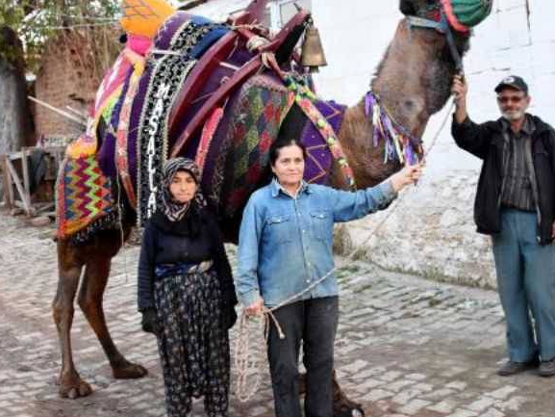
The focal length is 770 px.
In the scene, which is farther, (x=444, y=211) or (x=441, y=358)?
(x=444, y=211)

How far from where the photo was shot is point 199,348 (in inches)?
151

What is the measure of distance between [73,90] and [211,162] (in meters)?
11.2

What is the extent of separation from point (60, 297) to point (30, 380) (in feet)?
2.22

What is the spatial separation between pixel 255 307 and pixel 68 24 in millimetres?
11797

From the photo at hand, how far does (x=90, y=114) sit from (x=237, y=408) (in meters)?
2.05

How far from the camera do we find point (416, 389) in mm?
4628

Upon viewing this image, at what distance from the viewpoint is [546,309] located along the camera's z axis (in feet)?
15.5

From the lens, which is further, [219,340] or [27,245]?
[27,245]

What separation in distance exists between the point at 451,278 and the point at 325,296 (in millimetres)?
3761

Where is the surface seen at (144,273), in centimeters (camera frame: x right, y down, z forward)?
(-65, 32, 381)

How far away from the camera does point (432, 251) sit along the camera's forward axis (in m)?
7.45

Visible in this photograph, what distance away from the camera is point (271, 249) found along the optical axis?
3.70m

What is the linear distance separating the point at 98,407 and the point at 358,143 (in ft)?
7.28

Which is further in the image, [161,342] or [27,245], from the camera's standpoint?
[27,245]

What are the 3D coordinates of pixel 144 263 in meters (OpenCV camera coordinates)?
(-0.65, 0.27, 3.82)

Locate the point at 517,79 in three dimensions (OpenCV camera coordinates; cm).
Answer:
(143, -77, 458)

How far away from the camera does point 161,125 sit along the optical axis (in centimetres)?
421

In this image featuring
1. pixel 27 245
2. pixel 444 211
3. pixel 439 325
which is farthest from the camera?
pixel 27 245

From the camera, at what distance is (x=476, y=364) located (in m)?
5.06

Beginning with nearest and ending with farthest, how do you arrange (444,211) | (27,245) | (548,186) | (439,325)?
(548,186) < (439,325) < (444,211) < (27,245)

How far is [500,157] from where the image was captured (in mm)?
4773

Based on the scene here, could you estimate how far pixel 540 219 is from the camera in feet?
15.2
